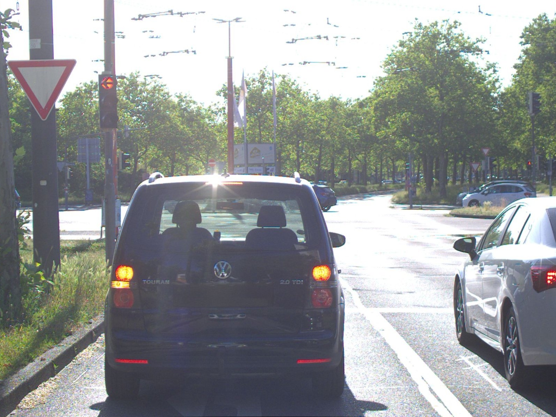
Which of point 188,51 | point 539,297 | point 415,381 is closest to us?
point 539,297

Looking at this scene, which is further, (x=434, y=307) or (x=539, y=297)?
(x=434, y=307)

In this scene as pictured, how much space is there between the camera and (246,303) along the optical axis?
8032 mm

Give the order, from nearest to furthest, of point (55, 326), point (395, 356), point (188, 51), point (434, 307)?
point (395, 356), point (55, 326), point (434, 307), point (188, 51)

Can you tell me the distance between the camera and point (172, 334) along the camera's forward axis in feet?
26.3

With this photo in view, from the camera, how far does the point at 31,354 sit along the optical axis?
9849mm

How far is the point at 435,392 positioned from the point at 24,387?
10.1ft

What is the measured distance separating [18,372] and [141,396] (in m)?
1.17

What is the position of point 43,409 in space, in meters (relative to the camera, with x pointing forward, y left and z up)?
(8.28, 1.63, -1.39)

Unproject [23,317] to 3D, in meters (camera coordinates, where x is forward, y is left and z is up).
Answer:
(11.59, 2.49, -1.06)

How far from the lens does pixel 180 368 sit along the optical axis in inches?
313

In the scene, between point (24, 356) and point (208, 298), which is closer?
point (208, 298)

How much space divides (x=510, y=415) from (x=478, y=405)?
0.29 meters

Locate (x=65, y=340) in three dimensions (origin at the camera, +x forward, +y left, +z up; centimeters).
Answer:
(1082, 193, -120)

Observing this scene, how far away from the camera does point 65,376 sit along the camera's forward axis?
9.71 m

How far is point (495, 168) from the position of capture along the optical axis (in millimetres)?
74965

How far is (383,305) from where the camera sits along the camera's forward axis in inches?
615

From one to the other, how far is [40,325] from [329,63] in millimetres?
25328

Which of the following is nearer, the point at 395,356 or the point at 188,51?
the point at 395,356

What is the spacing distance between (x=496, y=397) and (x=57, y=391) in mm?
3285

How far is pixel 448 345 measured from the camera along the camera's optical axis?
11.8 m

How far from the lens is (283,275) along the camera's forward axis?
8.02m

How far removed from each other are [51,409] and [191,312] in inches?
48.0
